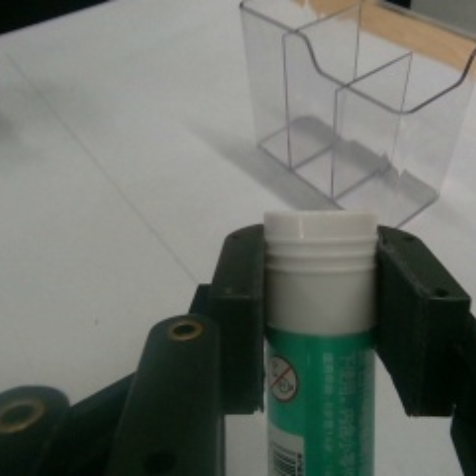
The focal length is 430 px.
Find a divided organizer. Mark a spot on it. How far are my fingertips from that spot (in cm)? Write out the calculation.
Where the fingertips would meet: at (315, 262), depth: about 11.2 cm
Divided organizer: at (373, 137), depth: about 22.0 cm
Ahead = object depth - fingertip depth = 22.0 - 11.2 = 10.8 cm
Right of the fingertips: about 3.8 cm
Down from the fingertips: about -5.7 cm
Straight-line distance = sqrt(ahead^2 + right^2 + down^2) = sqrt(10.8^2 + 3.8^2 + (-5.7)^2) = 12.8 cm
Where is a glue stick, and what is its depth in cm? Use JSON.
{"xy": [320, 242], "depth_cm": 9.0}
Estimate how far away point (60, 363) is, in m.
0.215
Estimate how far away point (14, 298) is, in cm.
24.3
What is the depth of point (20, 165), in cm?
32.3
